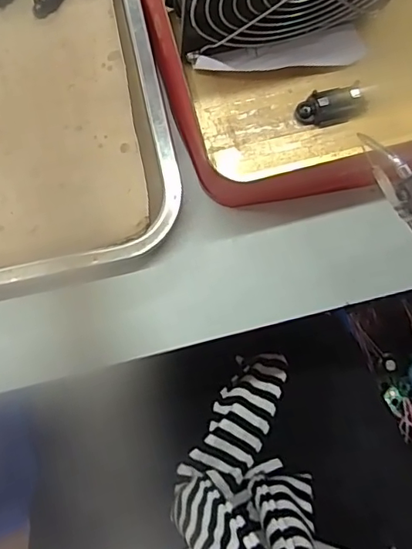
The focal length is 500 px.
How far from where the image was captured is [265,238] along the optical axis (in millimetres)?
340

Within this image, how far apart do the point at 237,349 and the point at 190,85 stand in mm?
272

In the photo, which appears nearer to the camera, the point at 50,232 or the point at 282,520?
the point at 50,232

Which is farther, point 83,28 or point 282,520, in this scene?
point 282,520

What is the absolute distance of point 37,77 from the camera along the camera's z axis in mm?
320

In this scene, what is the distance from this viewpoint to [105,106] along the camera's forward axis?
1.058 feet

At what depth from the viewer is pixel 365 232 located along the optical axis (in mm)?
322

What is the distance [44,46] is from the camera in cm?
32.2

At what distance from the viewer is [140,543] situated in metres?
0.46

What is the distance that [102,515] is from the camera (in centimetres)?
46.7

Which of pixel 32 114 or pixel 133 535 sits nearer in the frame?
pixel 32 114

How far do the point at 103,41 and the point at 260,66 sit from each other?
0.13 meters

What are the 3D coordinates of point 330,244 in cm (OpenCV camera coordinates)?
(7.8, -2.3, 33.3)

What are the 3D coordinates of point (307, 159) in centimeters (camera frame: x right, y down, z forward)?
(5.4, -6.3, 26.9)

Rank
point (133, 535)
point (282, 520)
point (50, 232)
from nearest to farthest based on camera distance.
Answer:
point (50, 232) < point (282, 520) < point (133, 535)

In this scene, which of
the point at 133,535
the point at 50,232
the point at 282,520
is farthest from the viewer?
the point at 133,535

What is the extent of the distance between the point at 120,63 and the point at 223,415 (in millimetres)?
295

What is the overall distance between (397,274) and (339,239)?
3.8cm

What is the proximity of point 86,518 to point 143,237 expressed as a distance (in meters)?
0.28

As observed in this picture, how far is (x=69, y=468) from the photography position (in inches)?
18.68

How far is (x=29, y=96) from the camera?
0.32m

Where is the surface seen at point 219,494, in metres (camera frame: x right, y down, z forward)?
(0.006, 0.127, 0.359)

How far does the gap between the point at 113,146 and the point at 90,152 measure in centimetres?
1.6
